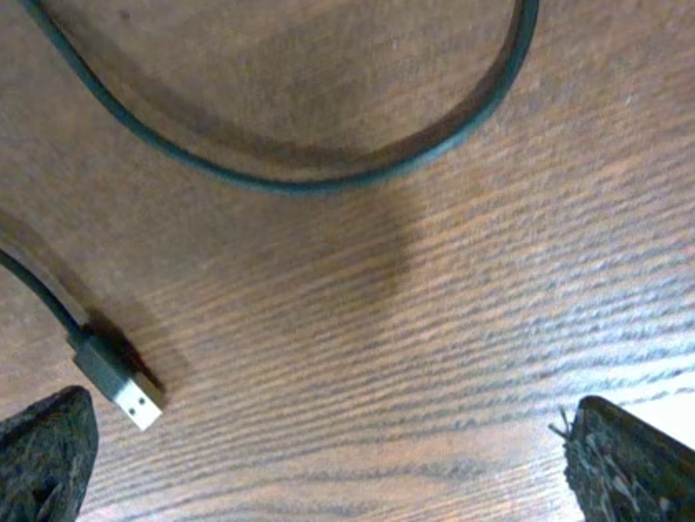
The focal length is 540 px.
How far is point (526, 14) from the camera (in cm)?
13.7
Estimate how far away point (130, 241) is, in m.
0.16
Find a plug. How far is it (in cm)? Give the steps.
Position in the image: (122, 383)
Opposite edges: (80, 340), (156, 417)
Apparent size = √((156 - 80)² + (417 - 340)²) = 108 px
Actual size ≈ 3.1 cm
Depth = focal length · actual size / apparent size = 540 · 3.1 / 108 = 15.5 cm
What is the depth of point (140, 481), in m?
0.16
